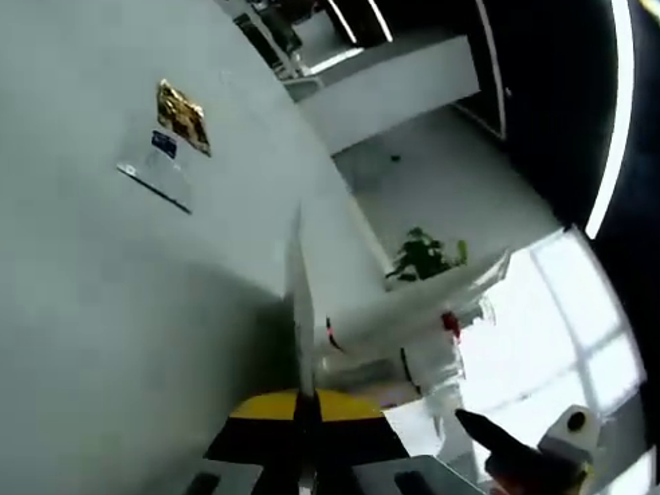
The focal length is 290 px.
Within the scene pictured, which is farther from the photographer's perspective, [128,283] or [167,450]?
[128,283]

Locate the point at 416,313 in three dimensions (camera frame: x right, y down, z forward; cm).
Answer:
(6.5, 4.8, 20.0)

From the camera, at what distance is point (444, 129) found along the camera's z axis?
10.893 feet

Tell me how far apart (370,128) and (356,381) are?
10.043 ft

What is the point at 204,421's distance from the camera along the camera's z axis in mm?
106

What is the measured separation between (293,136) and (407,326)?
538 millimetres

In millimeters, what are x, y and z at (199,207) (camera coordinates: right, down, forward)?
(-90, -29, 181)

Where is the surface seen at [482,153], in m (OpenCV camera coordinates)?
(1.833, -1.122, 2.916)

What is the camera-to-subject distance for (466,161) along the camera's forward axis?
2.95 m

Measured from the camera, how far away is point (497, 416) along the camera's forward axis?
168.9 centimetres

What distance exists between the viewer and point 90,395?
0.06m

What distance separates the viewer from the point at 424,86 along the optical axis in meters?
2.55

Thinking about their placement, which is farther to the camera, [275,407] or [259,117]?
[259,117]

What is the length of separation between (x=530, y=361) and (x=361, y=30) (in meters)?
5.88

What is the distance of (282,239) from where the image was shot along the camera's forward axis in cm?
30.0

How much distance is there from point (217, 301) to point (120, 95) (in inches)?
6.20

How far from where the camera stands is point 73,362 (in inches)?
2.44

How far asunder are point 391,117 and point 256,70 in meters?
2.53

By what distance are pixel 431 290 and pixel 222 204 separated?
0.567ft

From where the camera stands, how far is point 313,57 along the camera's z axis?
4.70 metres

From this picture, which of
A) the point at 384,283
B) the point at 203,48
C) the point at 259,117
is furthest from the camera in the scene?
the point at 384,283

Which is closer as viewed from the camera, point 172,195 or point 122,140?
point 122,140

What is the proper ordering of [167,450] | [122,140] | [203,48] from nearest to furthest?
[167,450]
[122,140]
[203,48]
